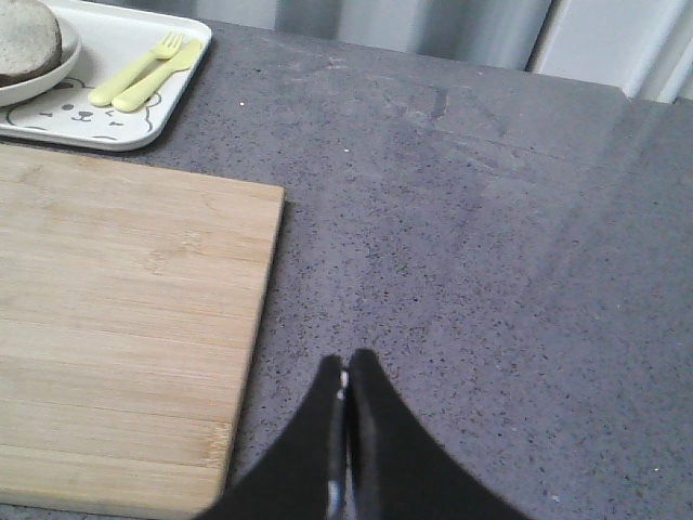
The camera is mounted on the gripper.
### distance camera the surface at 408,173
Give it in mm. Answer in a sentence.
The depth of the surface at 408,173 is 474mm.

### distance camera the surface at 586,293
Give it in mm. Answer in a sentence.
The depth of the surface at 586,293 is 392mm.

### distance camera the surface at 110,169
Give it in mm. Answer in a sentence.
The depth of the surface at 110,169 is 388mm.

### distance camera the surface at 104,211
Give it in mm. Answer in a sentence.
The depth of the surface at 104,211 is 356mm.

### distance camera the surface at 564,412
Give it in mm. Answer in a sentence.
The depth of the surface at 564,412 is 312mm.

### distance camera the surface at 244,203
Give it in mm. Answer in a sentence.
The depth of the surface at 244,203 is 382mm.

